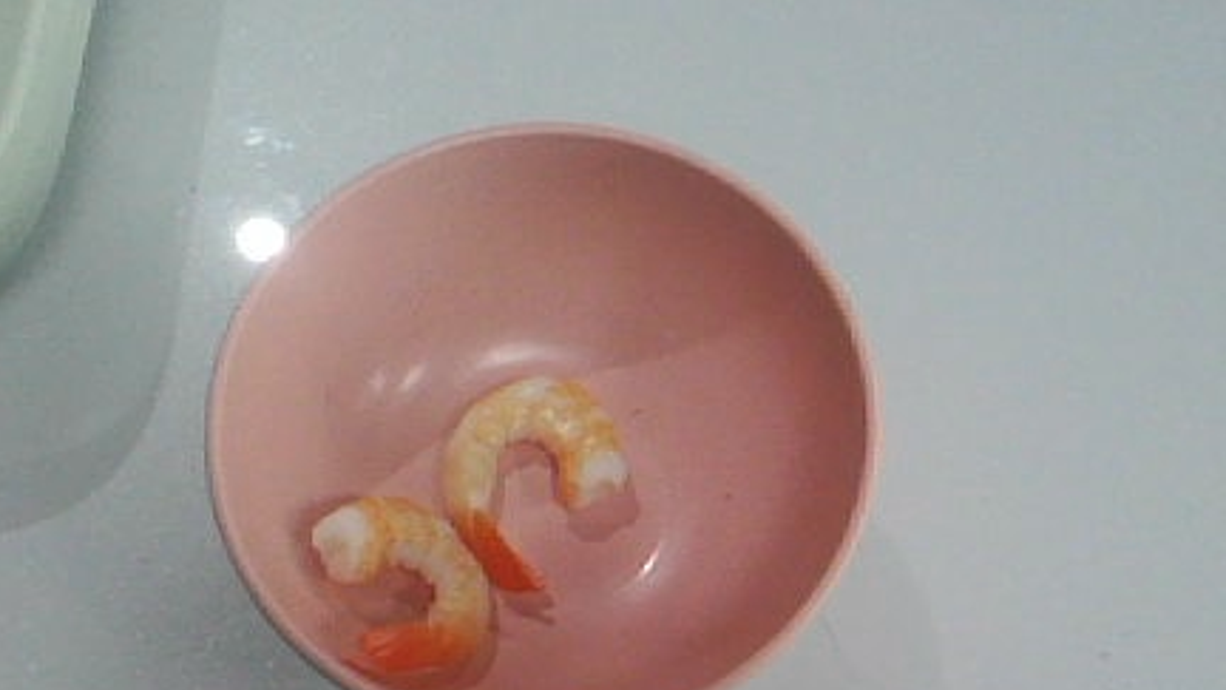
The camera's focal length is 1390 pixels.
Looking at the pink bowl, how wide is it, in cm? about 13.6 cm
